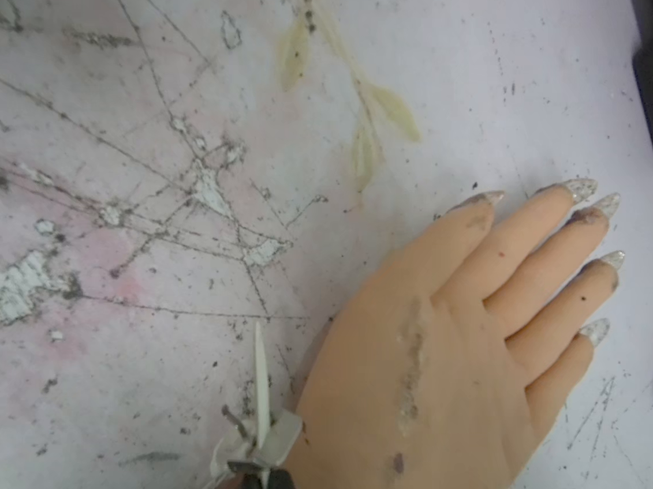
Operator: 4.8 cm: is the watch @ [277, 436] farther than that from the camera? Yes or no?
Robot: Yes
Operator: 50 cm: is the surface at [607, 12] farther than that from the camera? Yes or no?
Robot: No
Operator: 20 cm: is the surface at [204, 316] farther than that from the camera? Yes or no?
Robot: No
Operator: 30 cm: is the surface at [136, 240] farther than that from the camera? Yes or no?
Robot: No
